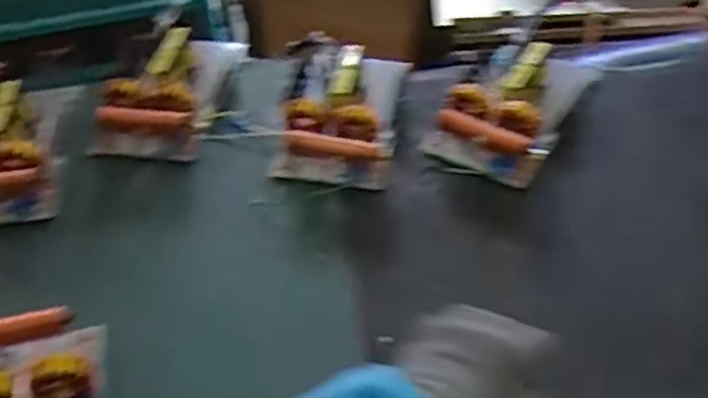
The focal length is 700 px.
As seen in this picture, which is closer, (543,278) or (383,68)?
(543,278)

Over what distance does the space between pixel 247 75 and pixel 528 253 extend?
1.480ft

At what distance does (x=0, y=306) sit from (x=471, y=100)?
523 mm

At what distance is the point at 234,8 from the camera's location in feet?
6.07

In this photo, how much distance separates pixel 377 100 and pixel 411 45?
385mm

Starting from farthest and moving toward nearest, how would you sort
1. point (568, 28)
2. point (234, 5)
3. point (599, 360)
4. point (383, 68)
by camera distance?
point (234, 5) > point (568, 28) > point (383, 68) > point (599, 360)

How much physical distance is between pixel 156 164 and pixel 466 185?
1.141 feet

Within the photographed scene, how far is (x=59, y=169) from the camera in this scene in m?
0.77

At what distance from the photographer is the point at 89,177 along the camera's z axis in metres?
0.77

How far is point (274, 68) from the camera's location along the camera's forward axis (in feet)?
3.01

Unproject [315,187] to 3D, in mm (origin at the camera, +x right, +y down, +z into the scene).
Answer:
(-42, -13, 760)

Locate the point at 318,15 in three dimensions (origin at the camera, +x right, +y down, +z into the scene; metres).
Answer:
(-0.061, -0.309, 1.185)

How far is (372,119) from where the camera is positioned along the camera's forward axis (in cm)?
78.6

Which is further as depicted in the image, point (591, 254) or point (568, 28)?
point (568, 28)

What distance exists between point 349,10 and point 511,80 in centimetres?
46.5

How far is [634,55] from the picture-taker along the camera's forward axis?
992 millimetres

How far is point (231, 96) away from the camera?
905 millimetres

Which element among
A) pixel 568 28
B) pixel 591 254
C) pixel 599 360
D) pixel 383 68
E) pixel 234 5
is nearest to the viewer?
pixel 599 360

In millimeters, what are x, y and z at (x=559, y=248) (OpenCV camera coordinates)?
(194, 46, 663)

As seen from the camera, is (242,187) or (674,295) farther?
(242,187)

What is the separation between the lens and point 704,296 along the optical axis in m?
0.61

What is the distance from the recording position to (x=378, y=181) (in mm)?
760

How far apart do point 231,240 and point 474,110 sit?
12.15 inches
